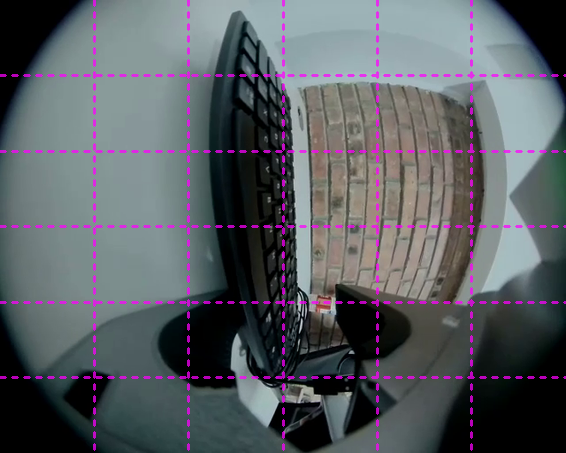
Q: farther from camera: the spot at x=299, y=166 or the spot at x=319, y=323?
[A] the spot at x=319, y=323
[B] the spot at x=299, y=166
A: [A] the spot at x=319, y=323
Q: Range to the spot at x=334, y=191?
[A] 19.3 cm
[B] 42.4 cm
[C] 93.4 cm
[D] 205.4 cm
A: [B] 42.4 cm
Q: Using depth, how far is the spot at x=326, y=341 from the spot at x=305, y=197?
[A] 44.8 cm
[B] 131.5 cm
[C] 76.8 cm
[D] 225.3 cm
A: [C] 76.8 cm
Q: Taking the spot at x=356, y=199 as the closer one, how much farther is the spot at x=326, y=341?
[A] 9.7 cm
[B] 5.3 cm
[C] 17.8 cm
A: [C] 17.8 cm
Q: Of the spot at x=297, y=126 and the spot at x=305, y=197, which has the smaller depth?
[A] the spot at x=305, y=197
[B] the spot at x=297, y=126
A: [B] the spot at x=297, y=126
